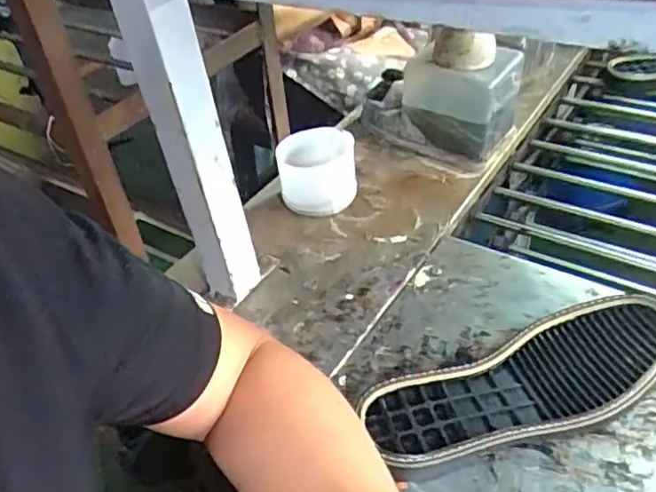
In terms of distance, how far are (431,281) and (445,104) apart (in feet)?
0.875

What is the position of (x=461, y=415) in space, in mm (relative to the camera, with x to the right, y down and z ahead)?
(105, 133, 472)

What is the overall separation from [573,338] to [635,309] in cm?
6.1

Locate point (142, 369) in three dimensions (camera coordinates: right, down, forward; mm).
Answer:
(-103, 69, 329)

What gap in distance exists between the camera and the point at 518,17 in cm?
32.1

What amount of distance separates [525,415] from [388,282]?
0.190m

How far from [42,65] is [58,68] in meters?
0.015

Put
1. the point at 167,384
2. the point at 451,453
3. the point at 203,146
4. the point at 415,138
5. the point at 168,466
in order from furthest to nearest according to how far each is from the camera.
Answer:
the point at 415,138, the point at 168,466, the point at 203,146, the point at 451,453, the point at 167,384

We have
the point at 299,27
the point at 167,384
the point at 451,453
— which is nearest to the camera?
the point at 167,384

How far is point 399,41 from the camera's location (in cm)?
130.1

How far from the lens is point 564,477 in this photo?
17.34 inches

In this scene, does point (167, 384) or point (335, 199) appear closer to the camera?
point (167, 384)

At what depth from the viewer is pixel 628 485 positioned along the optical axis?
433mm

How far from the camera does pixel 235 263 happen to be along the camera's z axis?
580mm

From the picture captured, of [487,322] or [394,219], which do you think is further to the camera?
[394,219]

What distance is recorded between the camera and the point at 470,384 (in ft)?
1.622

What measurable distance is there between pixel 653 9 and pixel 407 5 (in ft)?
0.418

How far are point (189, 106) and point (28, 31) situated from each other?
161 mm

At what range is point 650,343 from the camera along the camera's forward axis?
19.88 inches

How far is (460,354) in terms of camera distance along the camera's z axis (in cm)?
53.5

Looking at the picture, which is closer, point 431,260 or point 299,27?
point 431,260

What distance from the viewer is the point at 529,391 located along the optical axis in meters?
0.494

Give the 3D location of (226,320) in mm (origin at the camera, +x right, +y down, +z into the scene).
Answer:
(-71, 52, 420)
